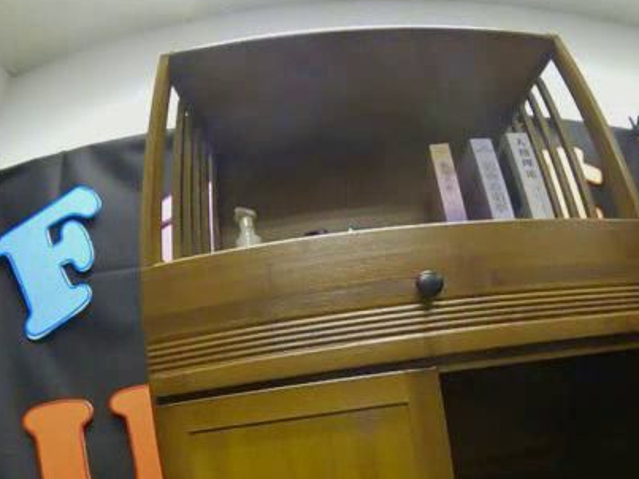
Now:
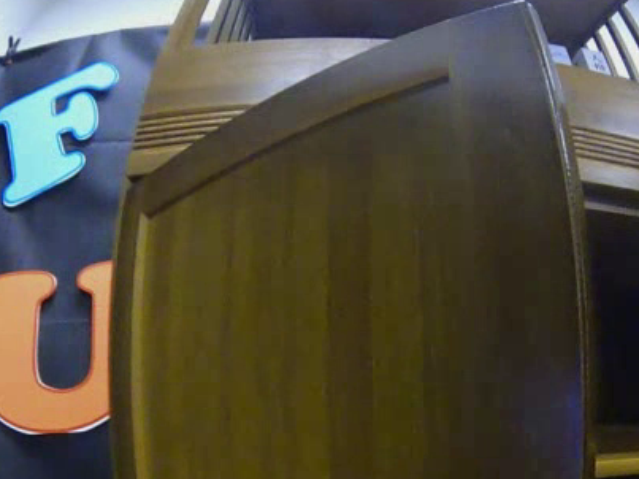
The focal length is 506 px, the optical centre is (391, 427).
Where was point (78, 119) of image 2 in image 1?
[75, 250]
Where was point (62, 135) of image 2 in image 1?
[64, 267]
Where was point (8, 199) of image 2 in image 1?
[31, 332]
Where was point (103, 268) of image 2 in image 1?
[131, 393]
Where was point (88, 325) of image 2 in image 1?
[127, 443]
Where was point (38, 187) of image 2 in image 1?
[55, 321]
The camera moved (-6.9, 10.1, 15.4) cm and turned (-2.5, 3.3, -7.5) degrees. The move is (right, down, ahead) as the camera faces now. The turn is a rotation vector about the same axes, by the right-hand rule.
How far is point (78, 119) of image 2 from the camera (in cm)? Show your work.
Same point in image 1: (75, 250)
Lens distortion: too large to triangulate
Depth by eye ≈ 60.0 cm
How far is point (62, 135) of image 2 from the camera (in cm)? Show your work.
Same point in image 1: (64, 267)
Lens distortion: too large to triangulate
Depth by eye ≈ 59.9 cm
